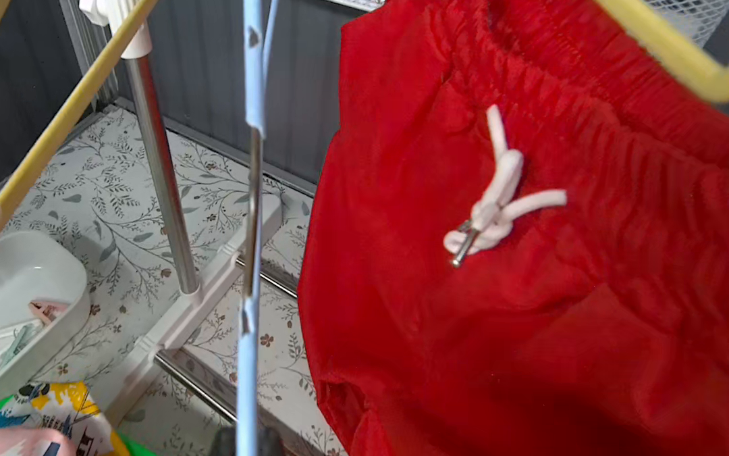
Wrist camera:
- What distance separates the point at (282, 161) from the camera?
- 77.2 cm
- What's the depth to the shorts at (609, 289)?
- 15.8 cm
- Which one is more in the foreground, the point at (118, 111) or the point at (505, 28)?
- the point at (505, 28)
- Need depth of the point at (354, 153) from the camera.
- 34.1 cm
- camera distance: the point at (226, 68) less than the point at (403, 90)?
- no
- From the camera, how far is the point at (133, 378)?
- 47.1 cm
- Judging from the image, how far is the point at (505, 28) from the shorts at (609, 289)?
- 11.6 cm
